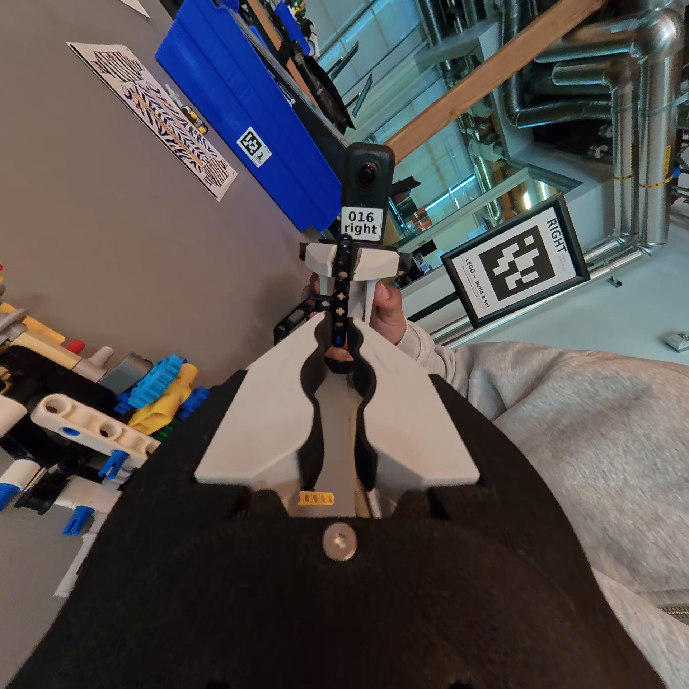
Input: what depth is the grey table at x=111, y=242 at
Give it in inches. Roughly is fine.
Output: That's 7 inches.
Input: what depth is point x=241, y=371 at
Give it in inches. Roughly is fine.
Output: That's 4 inches.
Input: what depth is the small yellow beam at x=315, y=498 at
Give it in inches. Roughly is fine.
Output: That's 7 inches.
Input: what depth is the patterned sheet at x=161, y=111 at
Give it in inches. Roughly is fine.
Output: That's 12 inches.
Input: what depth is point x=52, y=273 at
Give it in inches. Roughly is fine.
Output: That's 6 inches.
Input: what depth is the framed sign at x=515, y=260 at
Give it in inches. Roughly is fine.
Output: That's 31 inches.
